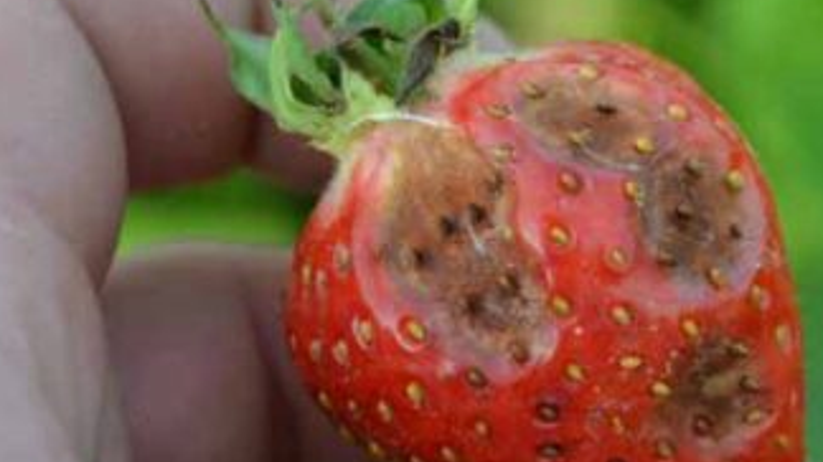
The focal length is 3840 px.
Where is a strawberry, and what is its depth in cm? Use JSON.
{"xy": [534, 265], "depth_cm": 24.5}
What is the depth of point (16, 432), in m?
0.230
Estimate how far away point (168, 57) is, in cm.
27.4
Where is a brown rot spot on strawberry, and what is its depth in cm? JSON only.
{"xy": [458, 250], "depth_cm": 24.5}
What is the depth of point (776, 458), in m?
0.257
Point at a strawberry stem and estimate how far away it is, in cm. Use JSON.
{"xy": [367, 29], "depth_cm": 24.9}
